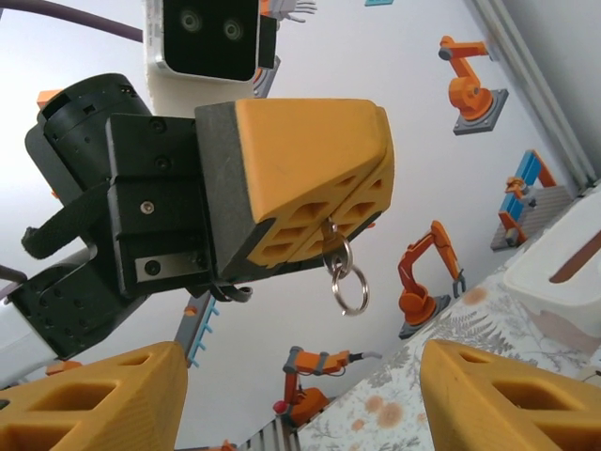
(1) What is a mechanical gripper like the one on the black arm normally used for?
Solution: It is normally used for grasping and holding objects.
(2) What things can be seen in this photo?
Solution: Robot arm, yellow gripper fingers, metal rings, pictures of orange robots, patterned surface, white plastic object
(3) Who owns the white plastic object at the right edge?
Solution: The photo doesn't show who owns it, so I can't tell.
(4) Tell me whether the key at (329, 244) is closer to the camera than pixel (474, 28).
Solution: Yes
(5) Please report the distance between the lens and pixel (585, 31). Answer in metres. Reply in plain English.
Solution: Roughly 0.571 metres from the viewpoint.
